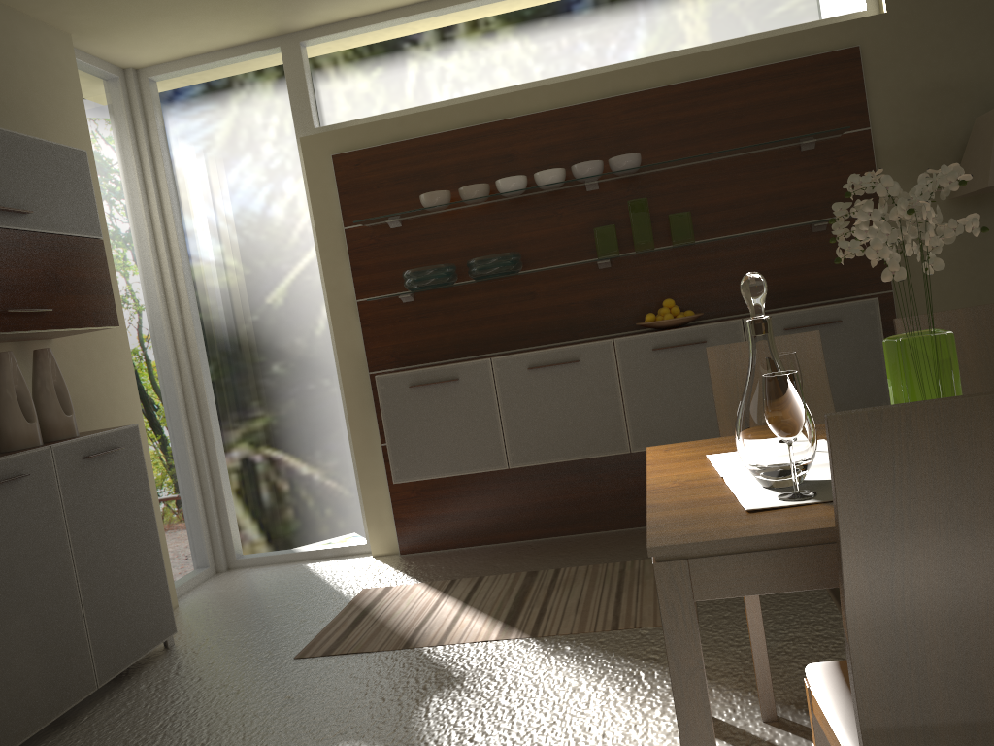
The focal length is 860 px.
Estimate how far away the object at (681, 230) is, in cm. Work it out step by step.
Edge pixels: (679, 212), (683, 244)
True size ≈ 16.0 cm
Size in the image = √((683 - 679)² + (244 - 212)²) = 32 px
Depth = focal length × true size / size in the image = 860 × 16.0 / 32 = 430.0 cm
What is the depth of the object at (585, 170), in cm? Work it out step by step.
Edge pixels: (571, 171), (603, 166)
True size ≈ 16.4 cm
Size in the image = √((603 - 571)² + (171 - 166)²) = 32 px
Depth = focal length × true size / size in the image = 860 × 16.4 / 32 = 440.7 cm
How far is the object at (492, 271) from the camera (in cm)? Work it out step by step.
Edge pixels: (469, 275), (522, 265)
True size ≈ 27.7 cm
Size in the image = √((522 - 469)² + (275 - 265)²) = 54 px
Depth = focal length × true size / size in the image = 860 × 27.7 / 54 = 441.1 cm
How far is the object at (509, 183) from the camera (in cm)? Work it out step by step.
Edge pixels: (496, 187), (527, 181)
True size ≈ 16.5 cm
Size in the image = √((527 - 496)² + (187 - 181)²) = 32 px
Depth = focal length × true size / size in the image = 860 × 16.5 / 32 = 443.4 cm
